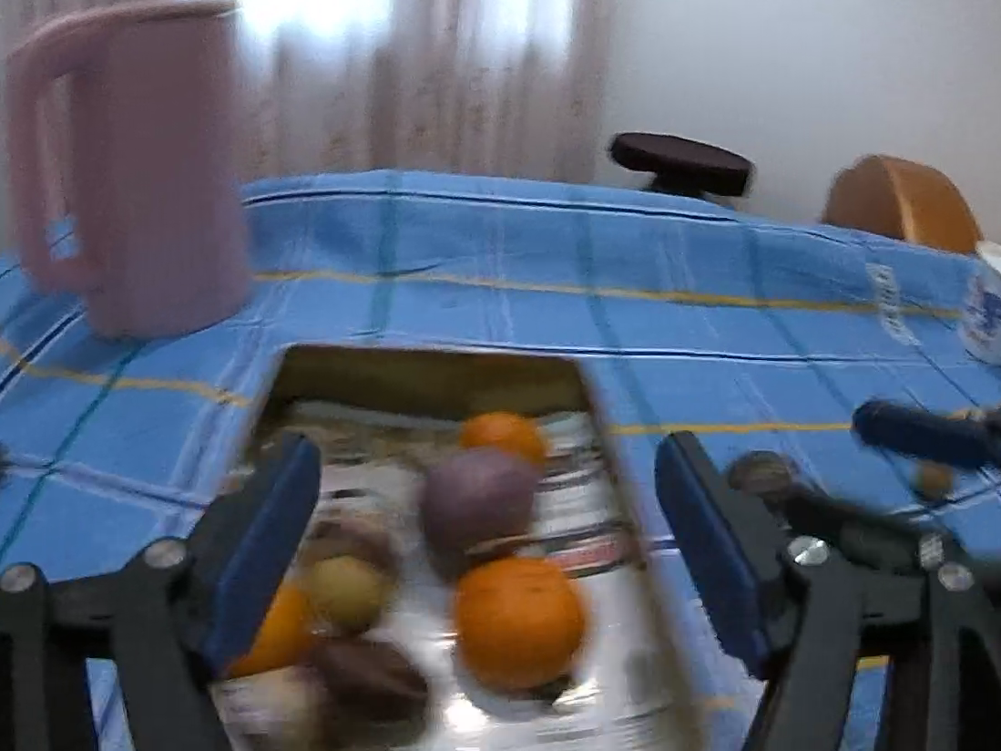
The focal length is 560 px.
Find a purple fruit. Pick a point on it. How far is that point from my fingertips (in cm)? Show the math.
Where the fingertips would meet: pixel (483, 440), depth ≈ 13.1 cm
Purple fruit: pixel (478, 497), depth ≈ 17.9 cm
Ahead = object depth − fingertip depth = 17.9 − 13.1 = 4.8 cm
Right of the fingertips ≈ -0.2 cm
Down from the fingertips ≈ 3.3 cm
Straight-line distance = √(ahead² + right² + down²) = √(4.8² + (-0.2)² + 3.3²) = 5.8 cm
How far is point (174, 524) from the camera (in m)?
0.193
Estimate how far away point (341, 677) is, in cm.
12.4
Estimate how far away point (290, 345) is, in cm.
24.9
